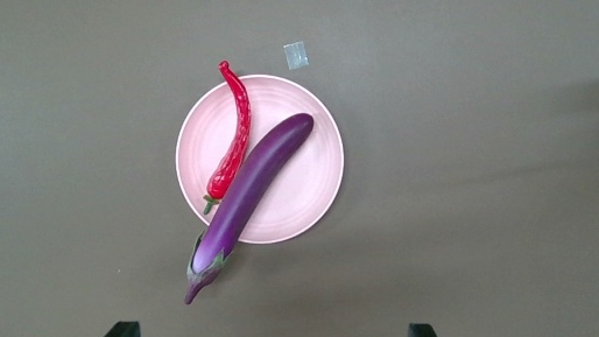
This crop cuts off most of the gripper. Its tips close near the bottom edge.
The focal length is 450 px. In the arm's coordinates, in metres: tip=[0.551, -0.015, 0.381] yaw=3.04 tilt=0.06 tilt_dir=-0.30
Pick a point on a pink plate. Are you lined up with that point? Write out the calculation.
Pink plate: pixel (298, 197)
Spot straight below the gripper: (315, 191)
Offset right in the picture ≈ -0.019 m
Offset up in the picture ≈ -0.007 m
Picture right, in the arm's axes = (cos(yaw), sin(yaw)) = (cos(3.04), sin(3.04)) = (-0.995, 0.101)
Picture up, in the arm's axes = (-sin(yaw), cos(yaw)) = (-0.101, -0.995)
Move = offset right × picture right + offset up × picture up = -0.019 × (-0.995, 0.101) + (-0.007) × (-0.101, -0.995) = (0.020, 0.005) m
Goal = tip + move = (0.551, -0.015) + (0.020, 0.005) = (0.571, -0.010) m
Distance to move = √(0.020² + 0.005²) = 0.021 m
Lined up (within 0.02 m)? 0.021 ≥ 0.02, so no
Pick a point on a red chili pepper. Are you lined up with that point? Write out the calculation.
Red chili pepper: pixel (222, 180)
Spot straight below the gripper: (315, 191)
Offset right in the picture ≈ -0.109 m
Offset up in the picture ≈ 0.016 m
Picture right, in the arm's axes = (cos(yaw), sin(yaw)) = (cos(3.04), sin(3.04)) = (-0.995, 0.101)
Picture up, in the arm's axes = (-sin(yaw), cos(yaw)) = (-0.101, -0.995)
Move = offset right × picture right + offset up × picture up = -0.109 × (-0.995, 0.101) + 0.016 × (-0.101, -0.995) = (0.107, -0.027) m
Goal = tip + move = (0.551, -0.015) + (0.107, -0.027) = (0.658, -0.042) m
Distance to move = √(0.107² + (-0.027)²) = 0.110 m
Lined up (within 0.02 m)? 0.110 ≥ 0.02, so no
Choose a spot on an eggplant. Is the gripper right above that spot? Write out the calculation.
Eggplant: pixel (281, 142)
Spot straight below the gripper: (315, 191)
Offset right in the picture ≈ -0.036 m
Offset up in the picture ≈ 0.059 m
Picture right, in the arm's axes = (cos(yaw), sin(yaw)) = (cos(3.04), sin(3.04)) = (-0.995, 0.101)
Picture up, in the arm's axes = (-sin(yaw), cos(yaw)) = (-0.101, -0.995)
Move = offset right × picture right + offset up × picture up = -0.036 × (-0.995, 0.101) + 0.059 × (-0.101, -0.995) = (0.030, -0.062) m
Goal = tip + move = (0.551, -0.015) + (0.030, -0.062) = (0.581, -0.077) m
Distance to move = √(0.030² + (-0.062)²) = 0.069 m
Lined up (within 0.02 m)? 0.069 ≥ 0.02, so no
